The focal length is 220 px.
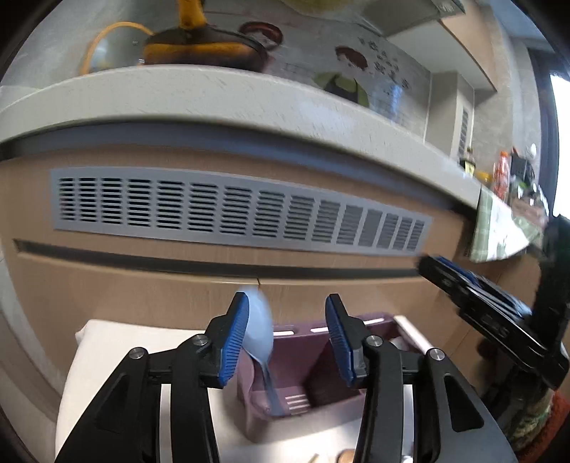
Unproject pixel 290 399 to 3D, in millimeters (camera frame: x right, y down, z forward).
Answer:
(5, 190, 212)

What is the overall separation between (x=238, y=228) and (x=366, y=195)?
6.66 inches

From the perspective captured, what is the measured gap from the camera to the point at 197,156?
201 millimetres

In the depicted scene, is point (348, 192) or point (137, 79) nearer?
point (137, 79)

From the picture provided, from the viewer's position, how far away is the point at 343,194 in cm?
26.4

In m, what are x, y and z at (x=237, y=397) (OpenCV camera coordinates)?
(-0.056, 0.181, 0.202)

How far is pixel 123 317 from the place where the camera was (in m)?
0.242

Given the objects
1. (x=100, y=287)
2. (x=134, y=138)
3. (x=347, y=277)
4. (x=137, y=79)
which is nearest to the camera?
(x=137, y=79)

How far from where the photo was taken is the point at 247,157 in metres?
0.216

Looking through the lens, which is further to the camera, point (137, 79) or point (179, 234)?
point (179, 234)

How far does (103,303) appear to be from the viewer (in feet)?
0.736

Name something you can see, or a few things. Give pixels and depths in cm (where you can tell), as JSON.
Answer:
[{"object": "pale blue spoon", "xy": [262, 335]}, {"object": "mauve utensil holder", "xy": [306, 360], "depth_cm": 20.6}]

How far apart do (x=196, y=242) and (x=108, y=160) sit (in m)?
0.144

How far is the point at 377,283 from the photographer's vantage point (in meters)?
0.349

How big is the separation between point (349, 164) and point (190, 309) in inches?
11.02

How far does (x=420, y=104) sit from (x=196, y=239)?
47.28 inches

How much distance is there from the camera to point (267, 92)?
0.171 m

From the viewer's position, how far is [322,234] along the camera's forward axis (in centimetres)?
27.7
